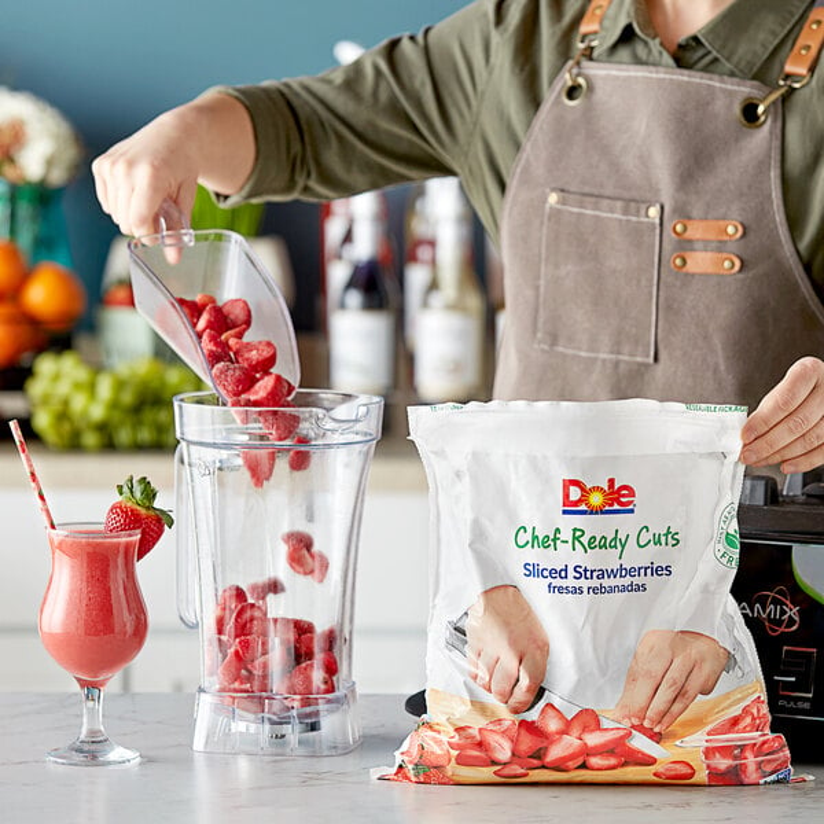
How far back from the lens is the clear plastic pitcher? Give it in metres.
About 1.81m.
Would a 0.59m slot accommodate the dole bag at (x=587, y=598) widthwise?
Yes.
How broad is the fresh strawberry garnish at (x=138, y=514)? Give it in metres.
About 0.05m.
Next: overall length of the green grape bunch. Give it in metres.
About 0.26m.
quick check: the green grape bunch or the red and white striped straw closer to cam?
The red and white striped straw.
